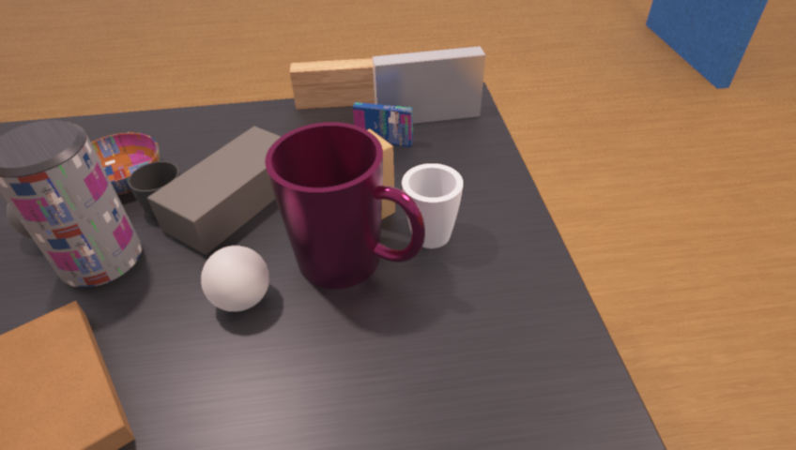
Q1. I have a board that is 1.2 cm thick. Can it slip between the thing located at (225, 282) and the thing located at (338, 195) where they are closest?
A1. Yep

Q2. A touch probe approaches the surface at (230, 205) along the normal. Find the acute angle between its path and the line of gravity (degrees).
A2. 90°

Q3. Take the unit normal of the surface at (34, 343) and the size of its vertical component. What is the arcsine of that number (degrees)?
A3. 90°

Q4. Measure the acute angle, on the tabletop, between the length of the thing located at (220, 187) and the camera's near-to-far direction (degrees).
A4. 34°

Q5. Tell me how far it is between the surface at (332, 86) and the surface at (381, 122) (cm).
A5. 9.7 cm

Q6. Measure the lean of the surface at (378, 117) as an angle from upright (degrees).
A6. 0°

